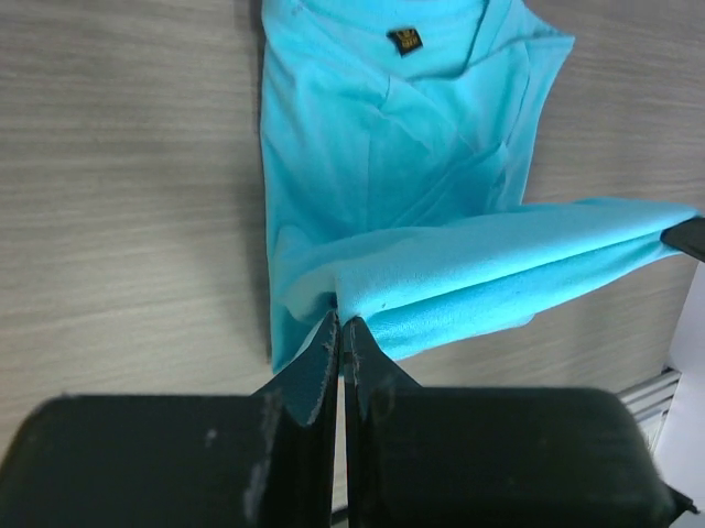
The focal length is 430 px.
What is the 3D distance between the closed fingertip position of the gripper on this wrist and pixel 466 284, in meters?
0.061

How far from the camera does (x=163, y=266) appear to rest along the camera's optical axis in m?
0.253

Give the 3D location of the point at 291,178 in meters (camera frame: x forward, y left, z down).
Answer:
(0.266, 0.038, -0.054)

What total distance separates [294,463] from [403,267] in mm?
128

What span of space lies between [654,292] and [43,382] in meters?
0.653

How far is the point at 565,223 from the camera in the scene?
8.87 inches

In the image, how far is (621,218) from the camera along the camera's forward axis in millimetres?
239

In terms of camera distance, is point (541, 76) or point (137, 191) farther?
point (541, 76)

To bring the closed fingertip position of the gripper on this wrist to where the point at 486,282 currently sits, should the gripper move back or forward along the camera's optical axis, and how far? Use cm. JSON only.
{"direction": "forward", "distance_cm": 4.2}

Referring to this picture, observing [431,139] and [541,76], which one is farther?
[541,76]

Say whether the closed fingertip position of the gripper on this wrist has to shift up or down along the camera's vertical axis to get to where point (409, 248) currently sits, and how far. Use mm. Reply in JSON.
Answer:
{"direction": "up", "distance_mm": 26}

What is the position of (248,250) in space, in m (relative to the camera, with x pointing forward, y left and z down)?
(0.275, 0.067, -0.010)

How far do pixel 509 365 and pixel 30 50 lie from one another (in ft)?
1.488

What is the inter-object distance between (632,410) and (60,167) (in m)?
0.761

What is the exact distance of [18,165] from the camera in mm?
205

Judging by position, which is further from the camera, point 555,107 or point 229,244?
point 555,107

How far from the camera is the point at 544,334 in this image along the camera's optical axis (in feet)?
1.536

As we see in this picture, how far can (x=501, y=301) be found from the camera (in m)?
0.196

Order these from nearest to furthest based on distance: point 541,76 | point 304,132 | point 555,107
point 304,132 → point 541,76 → point 555,107

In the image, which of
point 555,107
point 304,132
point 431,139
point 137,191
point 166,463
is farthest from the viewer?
point 555,107

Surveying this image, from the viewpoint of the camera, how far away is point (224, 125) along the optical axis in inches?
9.62

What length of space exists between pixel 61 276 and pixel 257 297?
0.364 ft

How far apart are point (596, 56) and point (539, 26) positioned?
0.080 metres

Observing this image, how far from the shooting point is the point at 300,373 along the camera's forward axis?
3.49 inches

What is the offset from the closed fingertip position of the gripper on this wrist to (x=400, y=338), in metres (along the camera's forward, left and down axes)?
(0.018, -0.021, 0.010)

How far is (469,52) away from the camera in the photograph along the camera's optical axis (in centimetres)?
30.4

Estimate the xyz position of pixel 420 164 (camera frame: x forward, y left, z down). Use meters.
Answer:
(0.309, -0.048, -0.073)
